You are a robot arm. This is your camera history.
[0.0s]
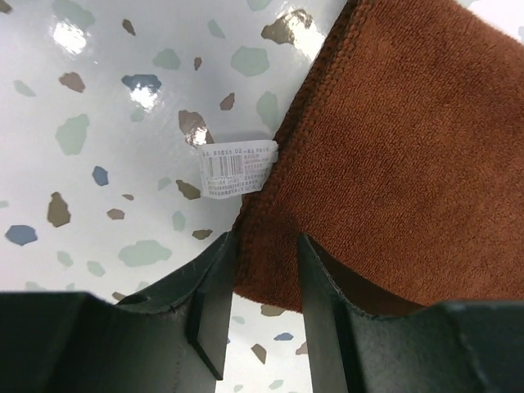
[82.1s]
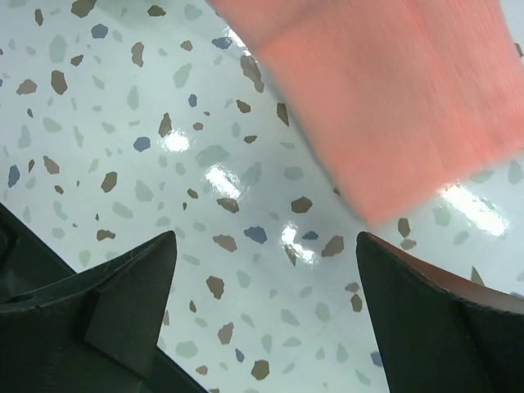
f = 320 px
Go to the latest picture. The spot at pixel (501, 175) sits 21 cm from the camera.
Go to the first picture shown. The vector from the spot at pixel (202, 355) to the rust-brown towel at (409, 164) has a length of 12 cm.
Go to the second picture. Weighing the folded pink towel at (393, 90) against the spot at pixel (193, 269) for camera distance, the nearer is the folded pink towel at (393, 90).
